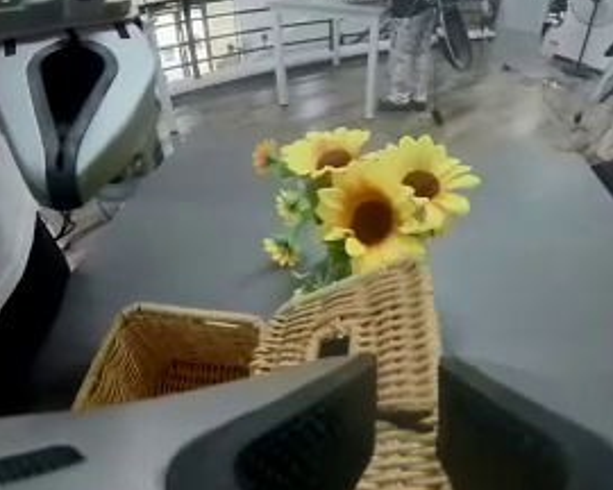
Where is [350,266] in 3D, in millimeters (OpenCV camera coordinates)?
(36, 18, 283)

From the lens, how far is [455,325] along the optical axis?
13.32 inches

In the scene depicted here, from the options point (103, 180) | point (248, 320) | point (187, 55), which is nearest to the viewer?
point (103, 180)

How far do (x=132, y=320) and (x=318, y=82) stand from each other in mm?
3095

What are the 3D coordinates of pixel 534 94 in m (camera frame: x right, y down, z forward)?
(2.173, -1.463, 2.619)

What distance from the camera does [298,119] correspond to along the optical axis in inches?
96.47

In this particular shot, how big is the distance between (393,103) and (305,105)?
710 millimetres

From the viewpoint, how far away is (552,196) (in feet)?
1.504

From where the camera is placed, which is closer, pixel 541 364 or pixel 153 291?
pixel 541 364

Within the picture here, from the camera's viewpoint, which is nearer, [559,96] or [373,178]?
[373,178]

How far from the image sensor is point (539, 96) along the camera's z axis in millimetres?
2564

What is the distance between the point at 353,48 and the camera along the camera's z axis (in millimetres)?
3346

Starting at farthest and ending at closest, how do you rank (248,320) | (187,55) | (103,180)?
(187,55), (248,320), (103,180)

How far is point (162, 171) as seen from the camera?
0.597 m

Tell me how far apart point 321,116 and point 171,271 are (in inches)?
88.72

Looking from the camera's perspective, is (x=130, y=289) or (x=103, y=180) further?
(x=130, y=289)

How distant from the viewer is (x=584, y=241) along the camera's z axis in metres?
0.383

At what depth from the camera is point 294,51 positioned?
10.476 ft

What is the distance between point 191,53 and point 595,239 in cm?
354.9

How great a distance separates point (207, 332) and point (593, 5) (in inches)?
205.17

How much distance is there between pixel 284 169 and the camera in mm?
352

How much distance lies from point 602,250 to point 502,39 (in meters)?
5.155

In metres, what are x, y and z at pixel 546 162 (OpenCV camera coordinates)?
(0.445, -0.150, 0.525)
